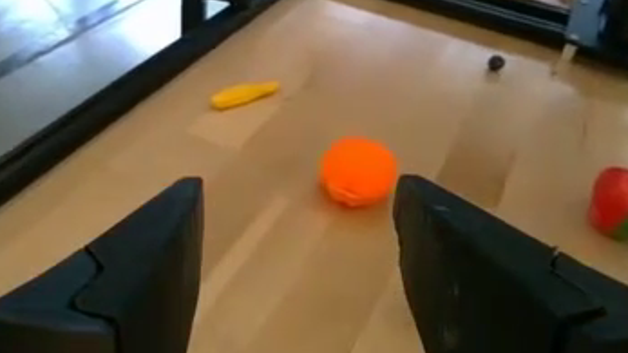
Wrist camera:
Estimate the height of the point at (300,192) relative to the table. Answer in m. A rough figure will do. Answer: about 0.00 m
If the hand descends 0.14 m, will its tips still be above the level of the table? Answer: yes
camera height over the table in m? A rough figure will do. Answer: about 0.29 m
